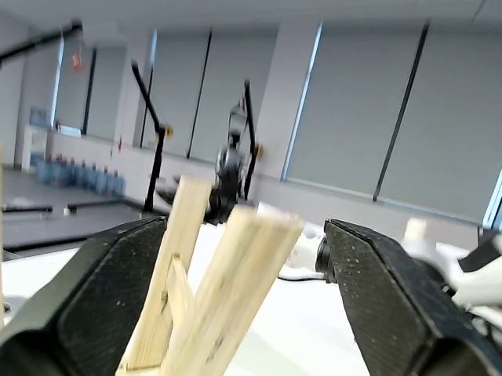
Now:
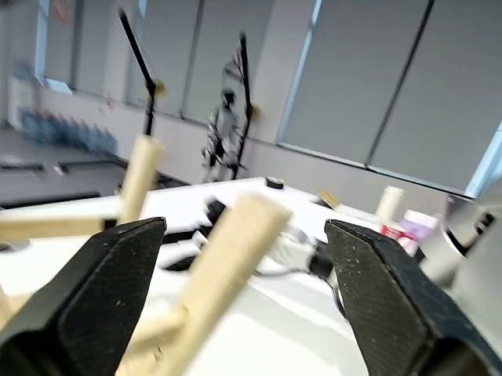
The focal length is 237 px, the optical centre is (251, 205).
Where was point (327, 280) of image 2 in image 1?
hidden
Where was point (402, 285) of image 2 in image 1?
on the gripper
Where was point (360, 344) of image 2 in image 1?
on the gripper
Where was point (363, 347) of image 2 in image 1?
on the gripper
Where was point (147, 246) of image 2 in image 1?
on the gripper
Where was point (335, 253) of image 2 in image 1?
on the gripper
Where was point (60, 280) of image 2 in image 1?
on the gripper
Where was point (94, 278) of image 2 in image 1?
on the gripper
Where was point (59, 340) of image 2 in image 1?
on the gripper
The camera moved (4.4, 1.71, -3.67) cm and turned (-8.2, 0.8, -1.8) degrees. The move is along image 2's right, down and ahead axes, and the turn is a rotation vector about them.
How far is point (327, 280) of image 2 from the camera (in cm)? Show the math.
Match in image 1: hidden, so can't triangulate
Depth by eye ≈ 34.2 cm
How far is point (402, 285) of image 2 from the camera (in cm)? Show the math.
Match in image 1: it moves with the camera, so can't triangulate
Depth by eye ≈ 5.6 cm
